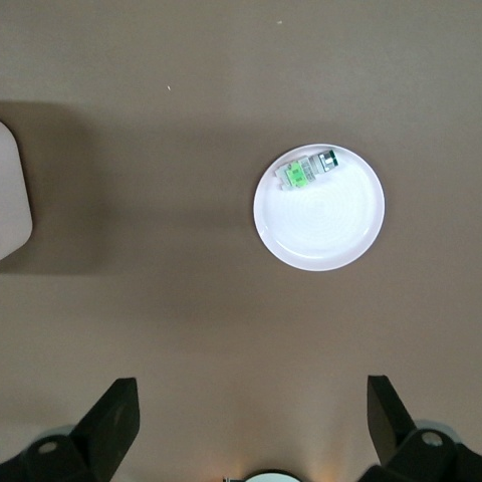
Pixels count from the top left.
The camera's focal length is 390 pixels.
In the tool frame, the plate at (317,226) is offset from the fingertips by seventy-three millimetres right, thirty-six millimetres up and four hundred sixteen millimetres forward.
